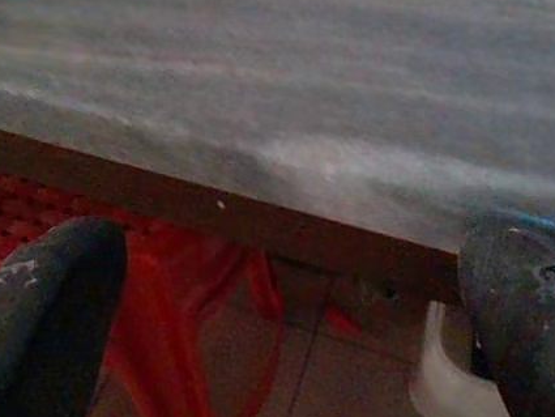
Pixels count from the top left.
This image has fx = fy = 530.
Distance of the spot at (383, 379) from the lens?
a. 10 inches
b. 32 inches
c. 6 inches
d. 18 inches
Answer:
b
Which is further into the scene, the spot at (170, 72) or the spot at (547, 345)?
a. the spot at (547, 345)
b. the spot at (170, 72)
Answer:
b
distance from camera to the spot at (447, 158)?
a. 6 inches
b. 3 inches
c. 9 inches
d. 4 inches
Answer:
d
I'm wondering how far the spot at (170, 72) is from the spot at (383, 379).
a. 63 inches
b. 30 inches
Answer:
b
